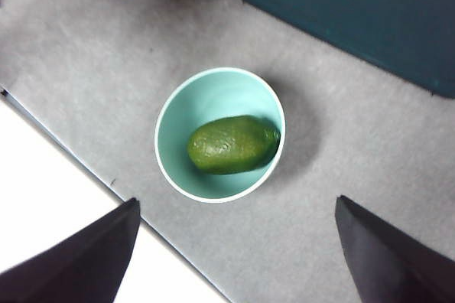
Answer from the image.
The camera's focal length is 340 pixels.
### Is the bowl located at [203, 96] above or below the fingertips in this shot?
Above.

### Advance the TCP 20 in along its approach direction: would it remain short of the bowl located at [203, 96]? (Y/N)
N.

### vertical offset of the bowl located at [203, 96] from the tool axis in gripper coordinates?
Down 0.9 in.

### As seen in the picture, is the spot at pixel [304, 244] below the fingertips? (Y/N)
Y.

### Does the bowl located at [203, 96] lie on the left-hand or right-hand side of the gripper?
Left.

